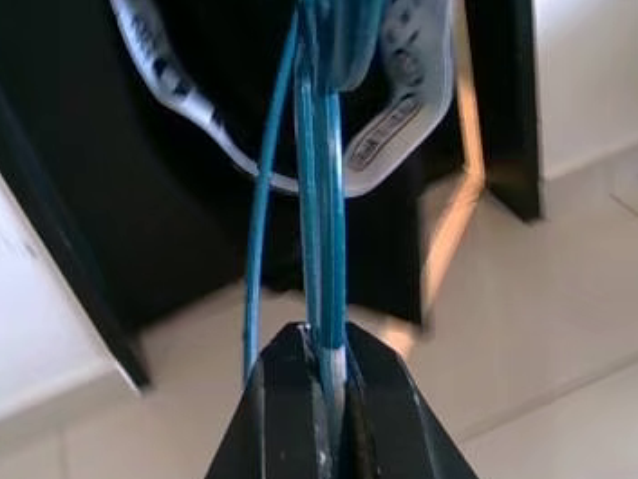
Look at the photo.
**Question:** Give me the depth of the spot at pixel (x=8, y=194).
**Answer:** 975 millimetres

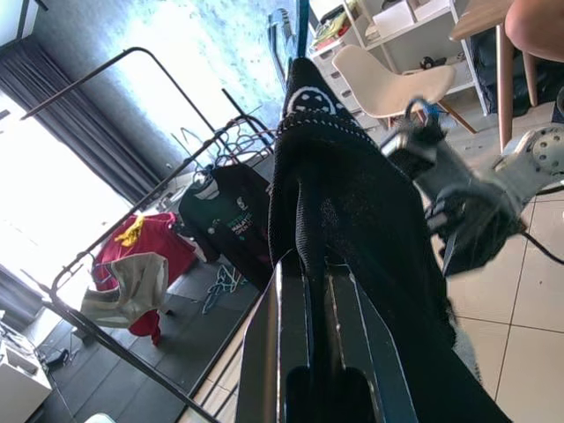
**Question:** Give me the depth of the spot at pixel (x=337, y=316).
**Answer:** 73 millimetres

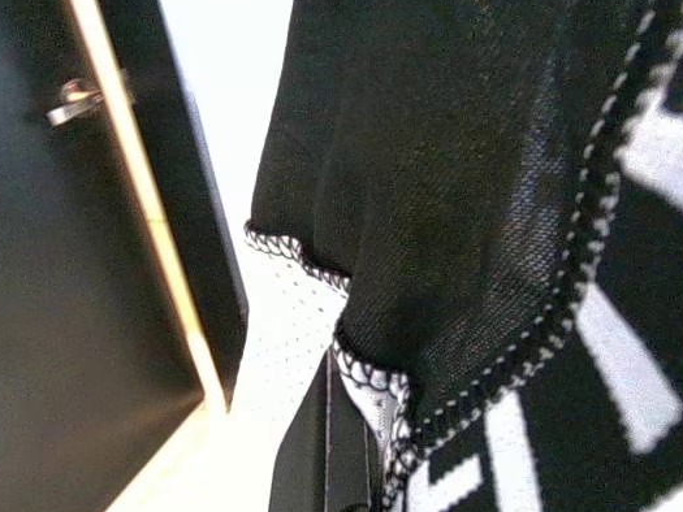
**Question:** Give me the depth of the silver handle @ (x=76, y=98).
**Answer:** 878 millimetres

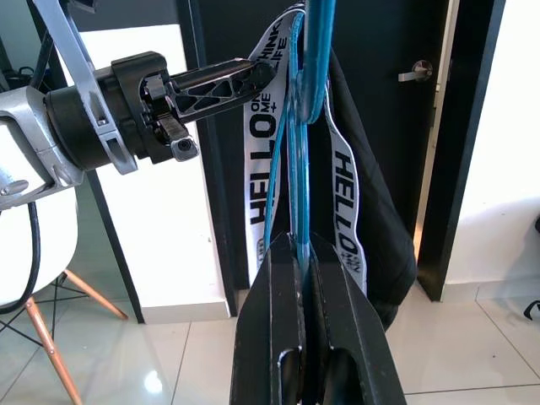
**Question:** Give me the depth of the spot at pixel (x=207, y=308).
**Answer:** 1181 millimetres

